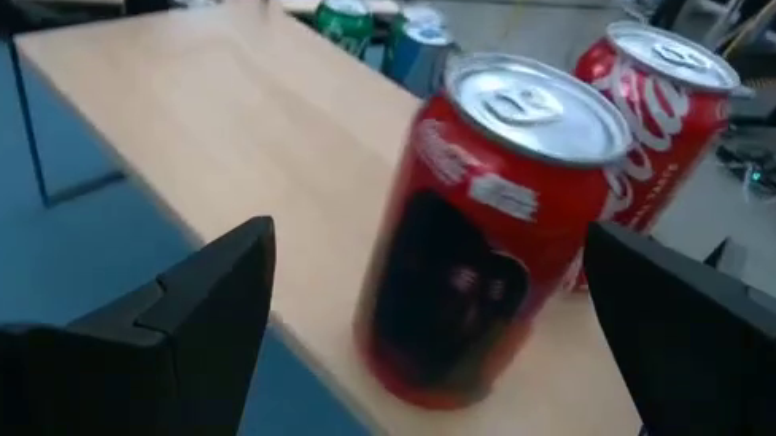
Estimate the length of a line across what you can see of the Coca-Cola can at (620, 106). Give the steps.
Actual span ~ 6.0 cm
Endpoints: (575, 73), (696, 163)
Apparent span = sqrt((696 - 575)**2 + (163 - 73)**2) = 151 px
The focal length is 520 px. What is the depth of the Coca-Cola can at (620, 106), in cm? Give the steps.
Distance from the camera = focal length * actual span / apparent span = 520 * 6.0 / 151 = 20.7 cm
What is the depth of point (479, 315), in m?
0.158
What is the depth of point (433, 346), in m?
0.172
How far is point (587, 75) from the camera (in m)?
0.214
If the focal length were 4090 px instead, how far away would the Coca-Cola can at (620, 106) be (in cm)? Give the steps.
Distance from the camera = focal length * actual span / apparent span = 4090 * 6.0 / 151 = 162.5 cm
